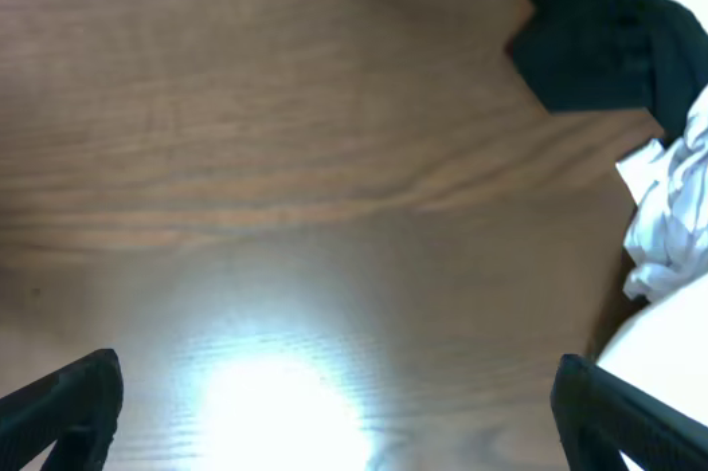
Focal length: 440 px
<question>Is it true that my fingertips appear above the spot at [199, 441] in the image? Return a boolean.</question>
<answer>True.</answer>
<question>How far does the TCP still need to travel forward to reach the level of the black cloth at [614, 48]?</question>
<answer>Roughly 10 in.</answer>
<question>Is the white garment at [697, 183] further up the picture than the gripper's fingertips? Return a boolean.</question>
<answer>True.</answer>
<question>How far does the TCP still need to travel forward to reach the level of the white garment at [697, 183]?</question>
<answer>Roughly 8 in.</answer>
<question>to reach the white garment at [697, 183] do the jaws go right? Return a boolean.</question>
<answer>True</answer>
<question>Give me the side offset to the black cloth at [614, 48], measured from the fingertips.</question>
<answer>Just about 8 in right.</answer>
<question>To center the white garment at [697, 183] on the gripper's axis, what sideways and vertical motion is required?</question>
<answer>Move the gripper 10 in right and 1 in down.</answer>
